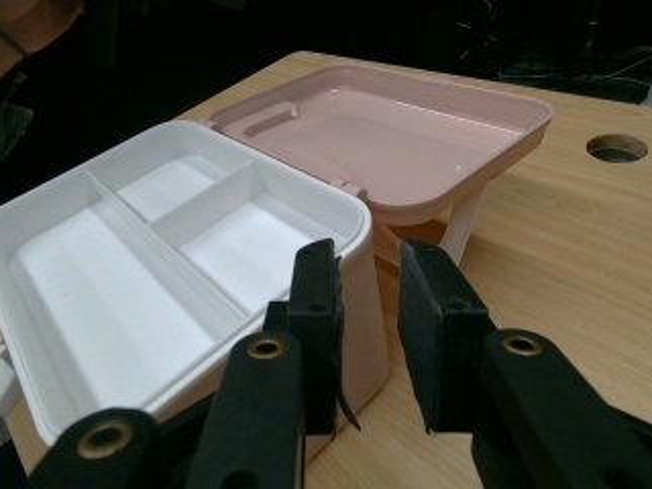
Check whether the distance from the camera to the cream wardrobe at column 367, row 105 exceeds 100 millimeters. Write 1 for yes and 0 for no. I can't spot any cream wardrobe.
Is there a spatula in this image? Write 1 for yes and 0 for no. 0
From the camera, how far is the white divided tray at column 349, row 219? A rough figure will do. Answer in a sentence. Its depth is about 220 millimeters.
